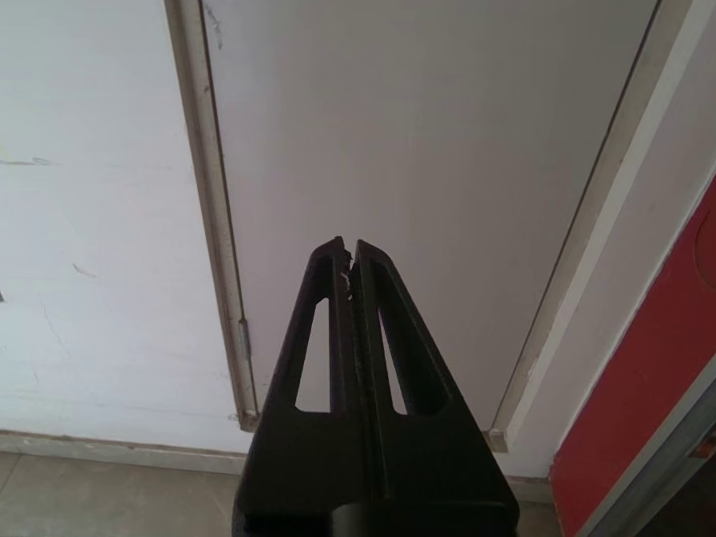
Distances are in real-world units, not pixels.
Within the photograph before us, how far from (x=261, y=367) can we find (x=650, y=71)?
2.518 feet

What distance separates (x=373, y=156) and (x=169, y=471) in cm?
91.9

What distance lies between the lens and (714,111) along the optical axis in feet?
2.086

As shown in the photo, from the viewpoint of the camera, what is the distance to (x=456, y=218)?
2.554ft

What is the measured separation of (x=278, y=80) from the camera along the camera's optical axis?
2.137 ft

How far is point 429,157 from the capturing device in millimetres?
717

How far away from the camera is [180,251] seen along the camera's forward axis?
79.2 centimetres

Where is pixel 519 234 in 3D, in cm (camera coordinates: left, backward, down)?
(-23.3, -79.5, -4.9)

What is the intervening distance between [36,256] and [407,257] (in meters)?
0.599

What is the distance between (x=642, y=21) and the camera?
0.610m

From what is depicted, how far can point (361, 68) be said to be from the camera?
0.643 m

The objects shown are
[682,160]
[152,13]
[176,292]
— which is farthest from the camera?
[176,292]

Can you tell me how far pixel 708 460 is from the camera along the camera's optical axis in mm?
766

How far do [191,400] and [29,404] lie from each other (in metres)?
0.389

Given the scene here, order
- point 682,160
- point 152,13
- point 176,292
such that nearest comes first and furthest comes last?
point 152,13, point 682,160, point 176,292

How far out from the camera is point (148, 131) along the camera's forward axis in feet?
2.175

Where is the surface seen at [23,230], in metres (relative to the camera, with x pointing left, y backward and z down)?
(0.524, -0.766, -0.061)

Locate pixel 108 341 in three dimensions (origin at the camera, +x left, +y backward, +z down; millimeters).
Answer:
(466, -930, 135)

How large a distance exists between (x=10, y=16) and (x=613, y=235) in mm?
808

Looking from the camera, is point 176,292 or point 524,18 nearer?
point 524,18

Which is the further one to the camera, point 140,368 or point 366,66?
point 140,368

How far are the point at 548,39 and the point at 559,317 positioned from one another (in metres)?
0.437
